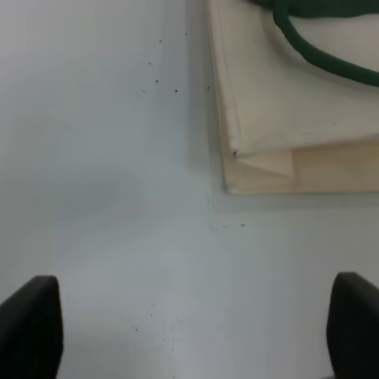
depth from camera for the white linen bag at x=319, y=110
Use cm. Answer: Its depth is about 35.9 centimetres.
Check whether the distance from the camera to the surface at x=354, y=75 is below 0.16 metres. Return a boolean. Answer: false
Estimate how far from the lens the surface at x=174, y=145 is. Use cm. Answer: The surface at x=174, y=145 sits about 39.2 centimetres away.
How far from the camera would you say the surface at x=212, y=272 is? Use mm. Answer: The camera is 334 millimetres from the surface at x=212, y=272.
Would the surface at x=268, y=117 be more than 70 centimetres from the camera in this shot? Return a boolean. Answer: false
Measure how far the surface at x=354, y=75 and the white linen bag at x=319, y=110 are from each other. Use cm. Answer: About 4.7 centimetres.
